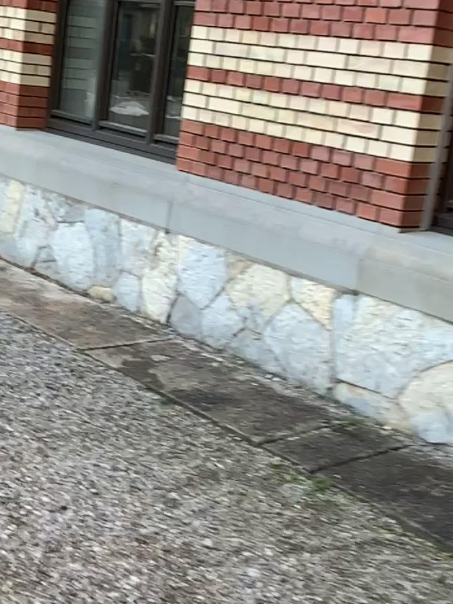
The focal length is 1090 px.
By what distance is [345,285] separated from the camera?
4902 mm

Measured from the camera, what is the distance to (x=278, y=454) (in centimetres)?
428

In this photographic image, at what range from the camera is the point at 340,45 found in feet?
16.1

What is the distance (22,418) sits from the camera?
4.28m

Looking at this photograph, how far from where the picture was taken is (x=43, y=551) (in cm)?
326

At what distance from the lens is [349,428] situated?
4604 mm

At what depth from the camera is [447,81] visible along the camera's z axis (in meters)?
4.64

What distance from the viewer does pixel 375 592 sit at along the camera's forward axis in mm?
3312

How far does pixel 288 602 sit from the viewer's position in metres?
3.18
